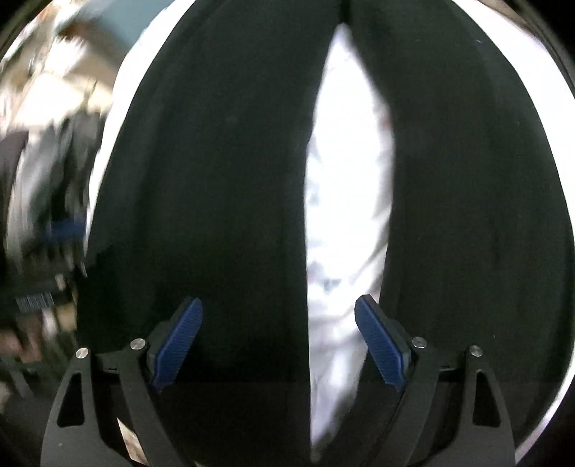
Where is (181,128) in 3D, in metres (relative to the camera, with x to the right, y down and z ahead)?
(-0.098, -0.109, 0.184)

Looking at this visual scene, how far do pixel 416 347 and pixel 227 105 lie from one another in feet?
0.763

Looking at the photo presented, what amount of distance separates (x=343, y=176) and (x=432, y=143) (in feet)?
0.292

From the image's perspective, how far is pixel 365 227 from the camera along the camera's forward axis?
0.519 feet

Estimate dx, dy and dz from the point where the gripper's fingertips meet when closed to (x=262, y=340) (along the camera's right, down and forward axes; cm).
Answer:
(-1.5, 4.0, 2.5)

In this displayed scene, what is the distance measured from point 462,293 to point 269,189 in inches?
7.02

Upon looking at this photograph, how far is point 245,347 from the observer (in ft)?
0.503

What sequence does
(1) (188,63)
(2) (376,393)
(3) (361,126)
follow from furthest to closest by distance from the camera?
(1) (188,63)
(3) (361,126)
(2) (376,393)

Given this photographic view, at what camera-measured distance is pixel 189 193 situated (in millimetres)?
173

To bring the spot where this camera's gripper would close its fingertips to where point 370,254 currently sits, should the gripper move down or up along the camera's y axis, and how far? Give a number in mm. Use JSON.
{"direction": "up", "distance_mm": 24}

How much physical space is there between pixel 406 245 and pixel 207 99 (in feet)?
0.747

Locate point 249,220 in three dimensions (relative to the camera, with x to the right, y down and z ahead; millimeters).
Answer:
(-23, -14, 168)

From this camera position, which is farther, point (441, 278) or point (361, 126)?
point (361, 126)

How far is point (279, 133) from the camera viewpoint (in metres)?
0.175

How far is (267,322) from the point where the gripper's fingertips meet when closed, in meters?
0.039

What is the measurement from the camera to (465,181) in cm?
13.2

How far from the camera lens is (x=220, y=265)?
6.43 inches

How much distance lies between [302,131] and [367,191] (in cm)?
7.5

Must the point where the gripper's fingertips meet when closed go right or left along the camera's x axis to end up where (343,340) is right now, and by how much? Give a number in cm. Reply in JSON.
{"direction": "right", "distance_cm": 4.7}

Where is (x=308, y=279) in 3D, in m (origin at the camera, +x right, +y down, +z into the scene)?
(0.021, 0.031, 0.165)

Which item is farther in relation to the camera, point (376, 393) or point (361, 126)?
point (361, 126)

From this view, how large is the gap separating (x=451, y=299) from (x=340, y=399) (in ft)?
0.392

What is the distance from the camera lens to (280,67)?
7.17 inches

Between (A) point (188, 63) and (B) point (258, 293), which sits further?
(A) point (188, 63)

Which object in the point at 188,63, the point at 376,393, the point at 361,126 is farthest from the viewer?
the point at 188,63

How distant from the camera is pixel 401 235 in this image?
147 mm

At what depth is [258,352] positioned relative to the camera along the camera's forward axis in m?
0.153
